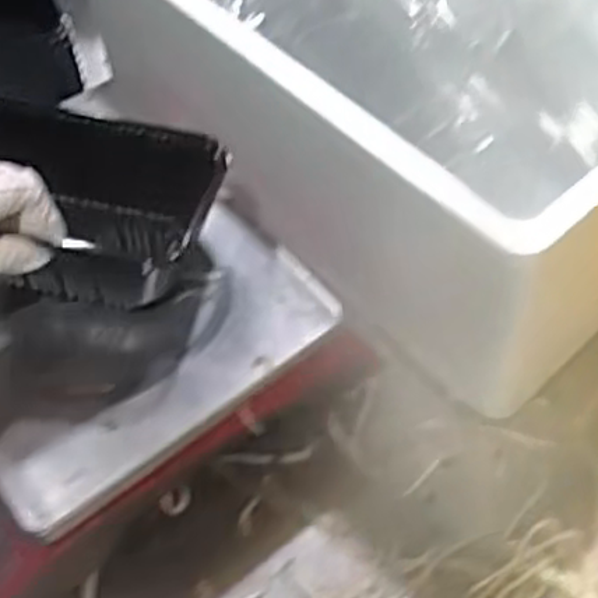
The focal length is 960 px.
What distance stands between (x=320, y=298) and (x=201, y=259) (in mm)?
85

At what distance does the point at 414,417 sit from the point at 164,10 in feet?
1.143

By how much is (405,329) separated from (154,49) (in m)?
0.295

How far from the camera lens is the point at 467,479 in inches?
26.54

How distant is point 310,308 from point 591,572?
24.7cm

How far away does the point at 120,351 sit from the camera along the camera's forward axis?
2.065 ft

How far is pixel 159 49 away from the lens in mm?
748

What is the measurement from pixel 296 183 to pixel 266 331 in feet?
0.409

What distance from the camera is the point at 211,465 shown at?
0.697 m

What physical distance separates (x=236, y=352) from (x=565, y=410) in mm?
248

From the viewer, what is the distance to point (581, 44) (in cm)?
76.6

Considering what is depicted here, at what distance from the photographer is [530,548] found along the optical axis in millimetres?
638

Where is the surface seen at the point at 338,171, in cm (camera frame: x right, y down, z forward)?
(2.7, -8.5, 63.2)

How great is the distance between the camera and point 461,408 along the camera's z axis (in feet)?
2.304

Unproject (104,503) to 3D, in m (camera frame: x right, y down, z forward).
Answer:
(-0.108, 0.114, 0.583)

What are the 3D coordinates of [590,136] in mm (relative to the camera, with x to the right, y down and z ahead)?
(235, -131, 749)

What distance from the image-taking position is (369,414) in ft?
2.310

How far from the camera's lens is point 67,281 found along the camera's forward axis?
64.0cm
